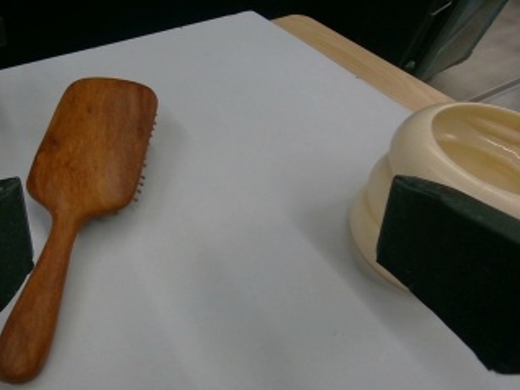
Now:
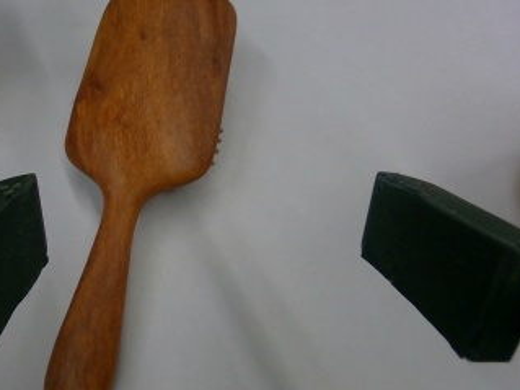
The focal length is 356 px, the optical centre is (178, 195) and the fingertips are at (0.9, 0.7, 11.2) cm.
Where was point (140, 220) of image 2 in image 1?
[78, 236]
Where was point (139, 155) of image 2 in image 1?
[80, 190]
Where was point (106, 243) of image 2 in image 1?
[51, 251]
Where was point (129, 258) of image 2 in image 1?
[68, 262]
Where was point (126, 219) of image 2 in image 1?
[67, 234]
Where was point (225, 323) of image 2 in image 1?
[139, 315]
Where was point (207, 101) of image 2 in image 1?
[132, 155]
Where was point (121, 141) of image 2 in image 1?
[68, 180]
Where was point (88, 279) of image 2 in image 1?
[36, 276]
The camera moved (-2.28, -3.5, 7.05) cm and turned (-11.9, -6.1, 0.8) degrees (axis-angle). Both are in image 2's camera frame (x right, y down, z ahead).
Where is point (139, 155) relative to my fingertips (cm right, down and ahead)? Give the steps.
In image 1: (80, 190)
Lens distortion: small
Without the rotation = (80, 190) rotated by (11.9, 6.1, -0.8) degrees = (117, 117)
Shift in y = 117 - 155 = -38 px
Pixels from centre = 117 - 195 = -78 px
Depth = (focal length * move down - pixels from centre * move ahead) / shift = (356 * (-3.5) - (-78) * 7.05) / (-38) = (-1246 - (-549.9)) / (-38) = -696.1 / (-38) = 18.3 cm
Right of the camera = (x - centre x) * depth / focal length = (139 - 178) * 18.3 / 356 = -2.0 cm
Down from the camera = (y - centre y) * depth / focal length = (155 - 195) * 18.3 / 356 = -2.1 cm
From the fingertips = (right, down, depth) - fingertips = (-2.0, -2.1, 18.3) - (0.9, 0.7, 11.2) = (-2.9, -2.8, 7.1) cm
Between the fingers? no
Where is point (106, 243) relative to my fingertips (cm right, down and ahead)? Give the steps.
In image 1: (51, 251)
Lens distortion: small
Without the rotation = (51, 251) rotated by (11.9, 6.1, -0.8) degrees = (94, 177)
Shift in y = 177 - 243 = -66 px
Pixels from centre = 177 - 195 = -18 px
Depth = (focal length * move down - pixels from centre * move ahead) / shift = (356 * (-3.5) - (-18) * 7.05) / (-66) = (-1246 - (-126.9)) / (-66) = -1119.1 / (-66) = 17.0 cm
Right of the camera = (x - centre x) * depth / focal length = (106 - 178) * 17.0 / 356 = -3.4 cm
Down from the camera = (y - centre y) * depth / focal length = (243 - 195) * 17.0 / 356 = 2.3 cm
From the fingertips = (right, down, depth) - fingertips = (-3.4, 2.3, 17.0) - (0.9, 0.7, 11.2) = (-4.3, 1.6, 5.8) cm
Between the fingers? no
